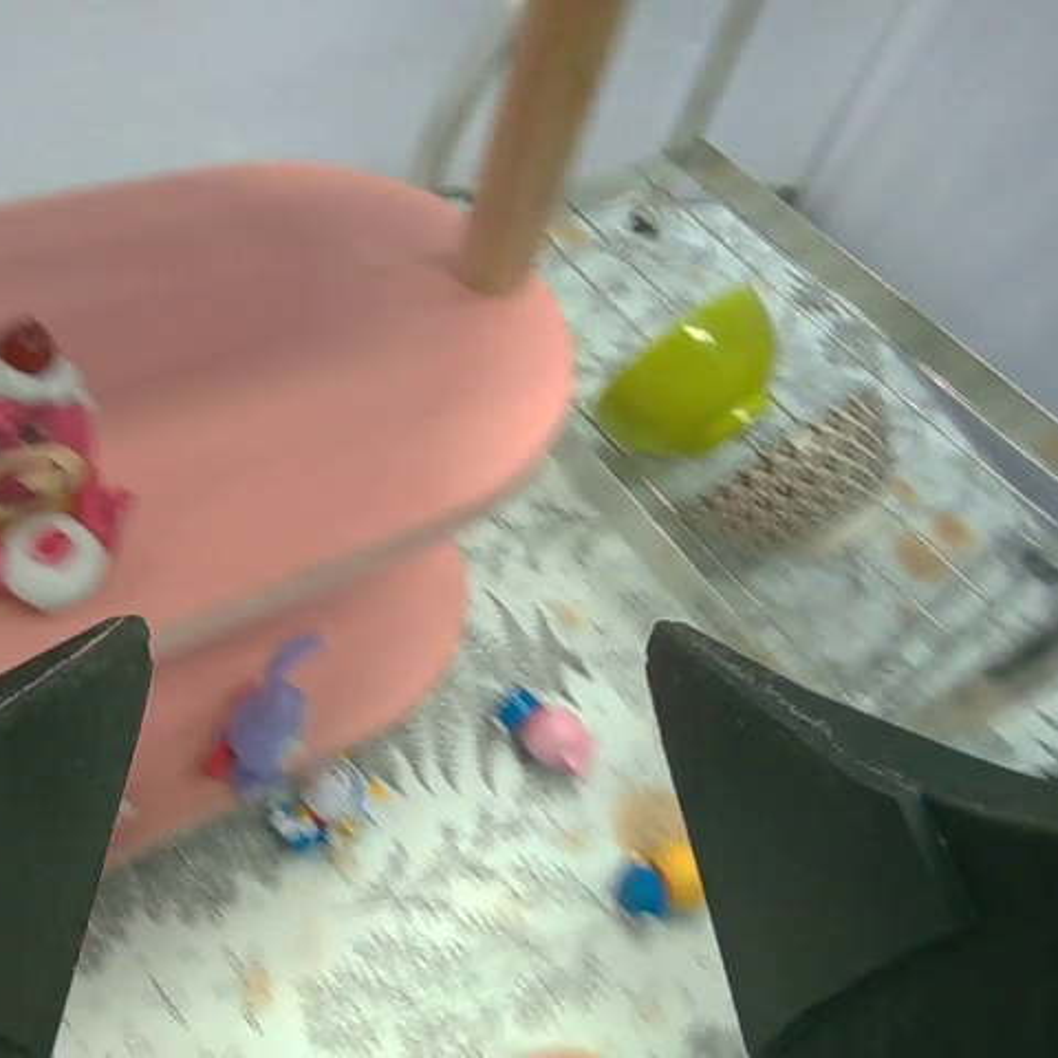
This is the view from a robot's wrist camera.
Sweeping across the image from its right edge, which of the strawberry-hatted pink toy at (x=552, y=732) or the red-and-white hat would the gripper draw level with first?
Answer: the strawberry-hatted pink toy
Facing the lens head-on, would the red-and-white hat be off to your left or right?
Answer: right
